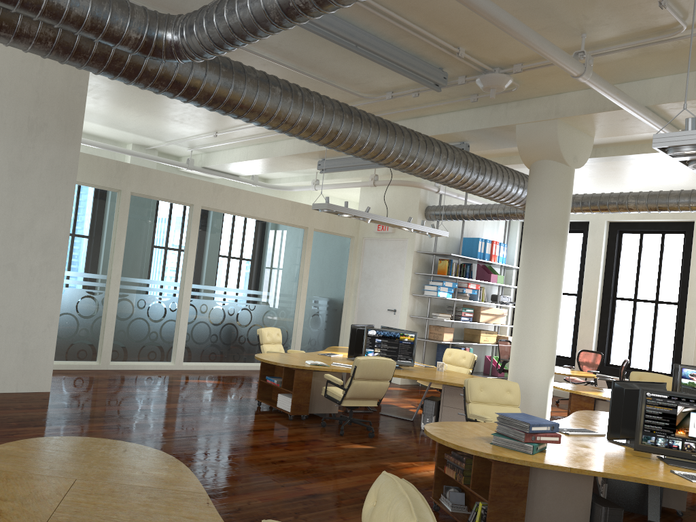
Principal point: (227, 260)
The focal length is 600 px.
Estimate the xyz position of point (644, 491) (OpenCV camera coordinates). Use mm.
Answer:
(3952, 2190, 5720)

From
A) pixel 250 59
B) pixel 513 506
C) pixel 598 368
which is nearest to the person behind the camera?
pixel 513 506

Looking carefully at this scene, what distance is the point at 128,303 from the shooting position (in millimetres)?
10414

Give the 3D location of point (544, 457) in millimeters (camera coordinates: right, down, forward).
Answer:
(2325, 1437, 4418)

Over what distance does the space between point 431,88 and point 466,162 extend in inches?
55.4

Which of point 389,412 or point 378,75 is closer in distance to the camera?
point 378,75

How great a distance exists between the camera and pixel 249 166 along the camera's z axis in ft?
41.3

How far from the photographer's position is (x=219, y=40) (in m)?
4.16

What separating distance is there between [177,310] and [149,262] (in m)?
1.06

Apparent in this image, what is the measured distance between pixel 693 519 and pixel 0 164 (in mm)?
8308

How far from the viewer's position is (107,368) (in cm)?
1015

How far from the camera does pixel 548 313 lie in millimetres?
7462

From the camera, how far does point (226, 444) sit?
647 cm

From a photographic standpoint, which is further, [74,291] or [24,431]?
[74,291]

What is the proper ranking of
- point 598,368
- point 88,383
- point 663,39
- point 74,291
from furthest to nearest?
point 598,368 → point 74,291 → point 88,383 → point 663,39

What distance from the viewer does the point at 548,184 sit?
7544 millimetres

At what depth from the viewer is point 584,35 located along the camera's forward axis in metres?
5.65

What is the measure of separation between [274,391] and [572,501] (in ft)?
15.1

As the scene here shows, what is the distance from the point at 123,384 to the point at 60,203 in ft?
9.56

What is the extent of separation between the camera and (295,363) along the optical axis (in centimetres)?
808

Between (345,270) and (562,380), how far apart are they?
211 inches

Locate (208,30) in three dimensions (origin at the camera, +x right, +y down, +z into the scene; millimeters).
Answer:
(-133, -1596, 4168)

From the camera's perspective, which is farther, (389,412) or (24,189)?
(389,412)
